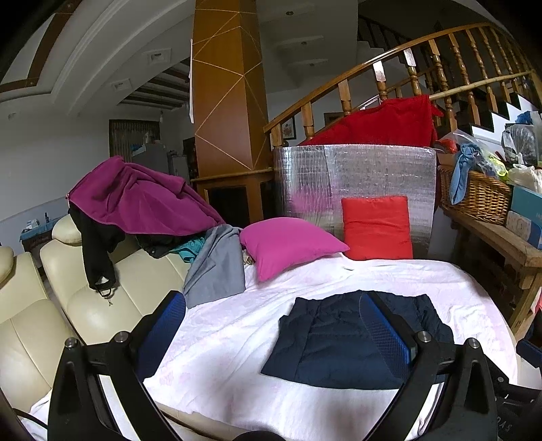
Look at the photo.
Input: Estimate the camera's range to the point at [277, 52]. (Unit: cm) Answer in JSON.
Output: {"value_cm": 266.7}
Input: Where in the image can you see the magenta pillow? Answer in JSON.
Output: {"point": [288, 244]}
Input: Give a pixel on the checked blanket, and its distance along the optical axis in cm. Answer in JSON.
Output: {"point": null, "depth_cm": null}
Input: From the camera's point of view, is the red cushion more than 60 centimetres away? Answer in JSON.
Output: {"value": true}
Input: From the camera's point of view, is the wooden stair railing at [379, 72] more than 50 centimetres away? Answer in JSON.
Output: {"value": true}
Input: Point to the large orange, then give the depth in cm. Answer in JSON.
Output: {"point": null, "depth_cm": null}
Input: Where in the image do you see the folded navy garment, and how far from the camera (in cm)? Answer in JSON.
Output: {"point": [339, 343], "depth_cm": 41.6}
